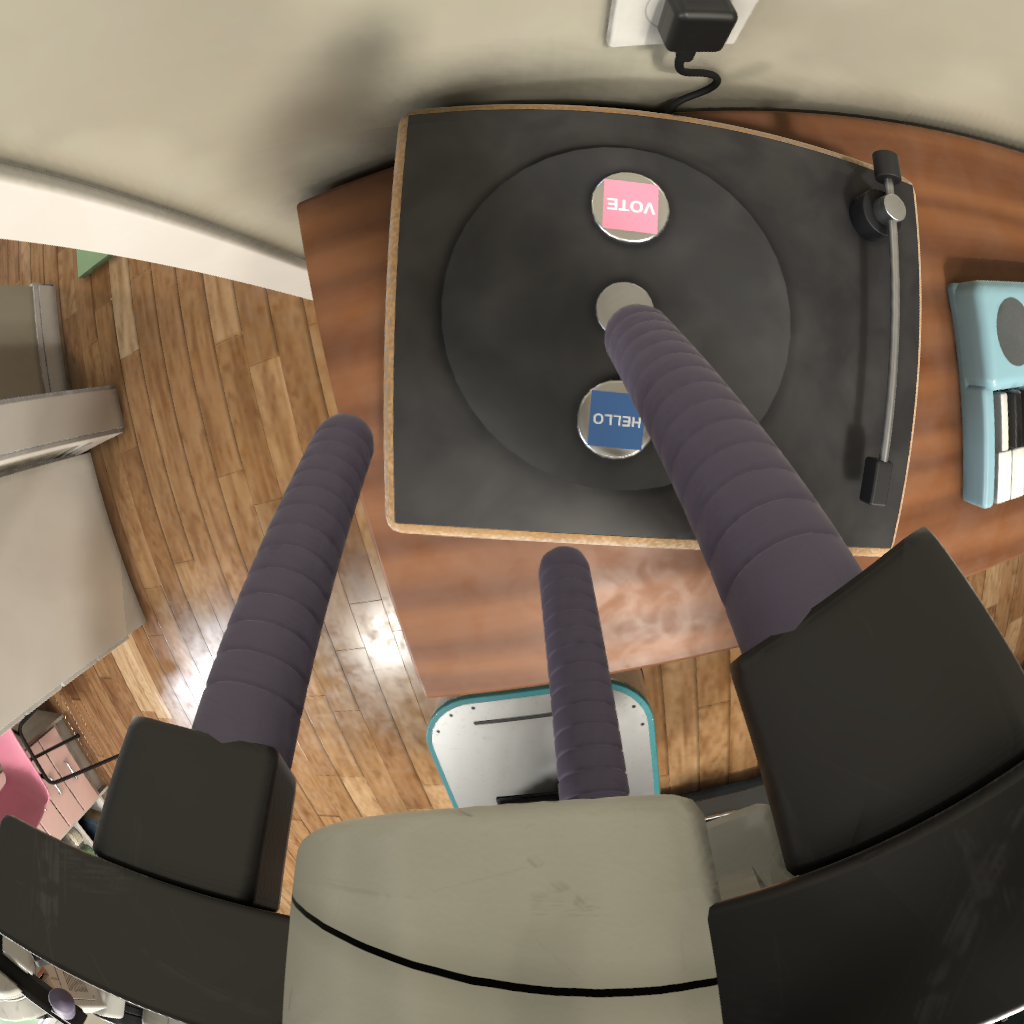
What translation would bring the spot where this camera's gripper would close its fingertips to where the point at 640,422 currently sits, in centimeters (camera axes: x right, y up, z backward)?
(6.9, 2.9, -12.0)

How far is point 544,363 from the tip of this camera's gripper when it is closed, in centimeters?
13.7

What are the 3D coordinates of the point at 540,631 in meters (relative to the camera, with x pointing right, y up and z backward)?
(0.023, -0.098, -0.399)

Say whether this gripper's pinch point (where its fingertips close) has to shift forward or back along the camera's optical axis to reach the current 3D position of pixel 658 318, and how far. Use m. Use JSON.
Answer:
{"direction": "back", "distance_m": 0.041}

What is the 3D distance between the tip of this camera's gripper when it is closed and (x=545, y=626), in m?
0.053

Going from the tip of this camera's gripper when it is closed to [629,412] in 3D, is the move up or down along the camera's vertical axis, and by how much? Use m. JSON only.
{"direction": "up", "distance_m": 0.035}

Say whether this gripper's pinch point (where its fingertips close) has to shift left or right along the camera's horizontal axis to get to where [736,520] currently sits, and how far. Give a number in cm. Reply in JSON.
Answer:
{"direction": "right", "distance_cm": 2.6}

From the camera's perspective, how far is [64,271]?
3.387 ft

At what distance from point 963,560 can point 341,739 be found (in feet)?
5.053

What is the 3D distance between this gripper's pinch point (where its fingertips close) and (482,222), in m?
0.174

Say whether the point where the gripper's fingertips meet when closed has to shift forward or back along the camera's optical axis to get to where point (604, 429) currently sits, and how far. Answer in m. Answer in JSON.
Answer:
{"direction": "forward", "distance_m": 0.123}

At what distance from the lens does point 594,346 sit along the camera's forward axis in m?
0.256

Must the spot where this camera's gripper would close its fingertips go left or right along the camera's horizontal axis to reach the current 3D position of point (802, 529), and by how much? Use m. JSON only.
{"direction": "right", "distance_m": 0.031}

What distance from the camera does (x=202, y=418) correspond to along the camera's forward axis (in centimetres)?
112.6

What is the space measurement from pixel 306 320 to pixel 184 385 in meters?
0.414

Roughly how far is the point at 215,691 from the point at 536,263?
0.824 ft

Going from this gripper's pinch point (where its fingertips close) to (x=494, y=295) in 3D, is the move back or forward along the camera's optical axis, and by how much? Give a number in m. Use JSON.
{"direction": "forward", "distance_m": 0.113}

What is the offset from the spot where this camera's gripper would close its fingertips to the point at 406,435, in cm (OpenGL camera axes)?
(-6.3, 2.6, -14.8)

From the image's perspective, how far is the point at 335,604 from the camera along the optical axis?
1.228 m

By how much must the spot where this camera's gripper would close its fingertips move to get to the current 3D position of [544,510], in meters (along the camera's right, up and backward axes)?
(0.019, -0.018, -0.153)
